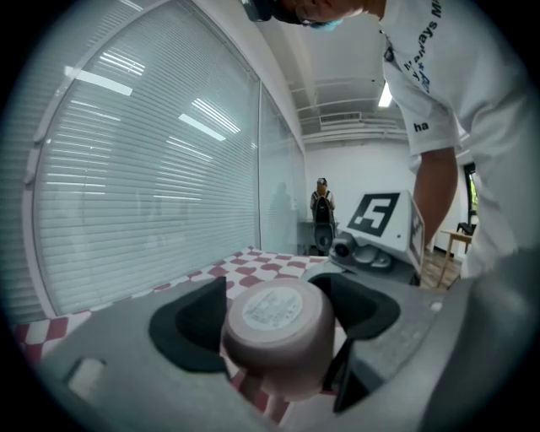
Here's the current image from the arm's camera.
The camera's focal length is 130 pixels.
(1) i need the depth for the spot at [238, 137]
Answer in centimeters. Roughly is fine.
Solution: ~74 centimeters
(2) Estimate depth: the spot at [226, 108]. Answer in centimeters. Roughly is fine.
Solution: ~62 centimeters
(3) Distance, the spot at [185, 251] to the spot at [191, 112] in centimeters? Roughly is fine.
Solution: ~61 centimeters
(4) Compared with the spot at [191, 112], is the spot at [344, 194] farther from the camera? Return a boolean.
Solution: True
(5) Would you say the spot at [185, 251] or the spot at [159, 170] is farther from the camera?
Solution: The spot at [185, 251]
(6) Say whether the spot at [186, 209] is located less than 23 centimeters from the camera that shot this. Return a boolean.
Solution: False
